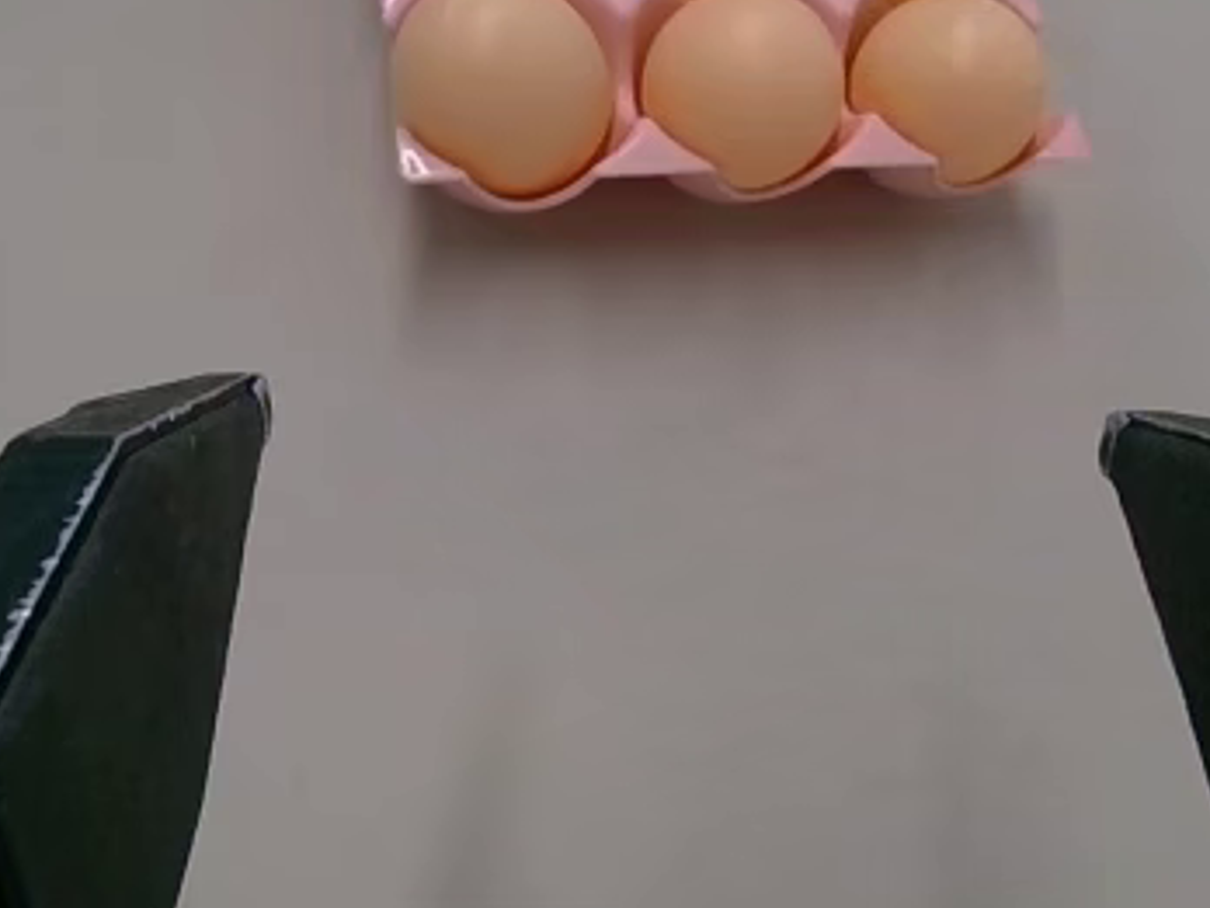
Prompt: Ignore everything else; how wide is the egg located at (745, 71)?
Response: 3.8 cm

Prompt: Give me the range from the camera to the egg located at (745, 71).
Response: 25.4 cm

